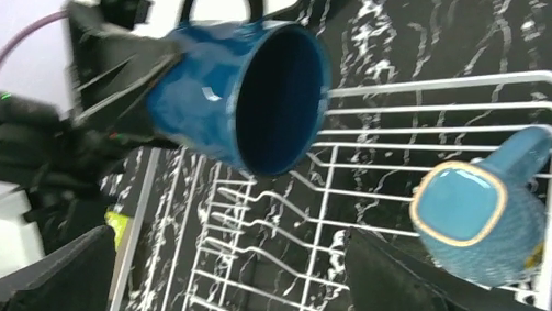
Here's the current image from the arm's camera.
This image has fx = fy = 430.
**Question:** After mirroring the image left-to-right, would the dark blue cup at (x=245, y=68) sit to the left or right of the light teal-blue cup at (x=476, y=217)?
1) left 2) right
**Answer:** 2

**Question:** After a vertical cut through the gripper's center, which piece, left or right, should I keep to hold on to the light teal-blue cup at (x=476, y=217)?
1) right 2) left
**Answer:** 1

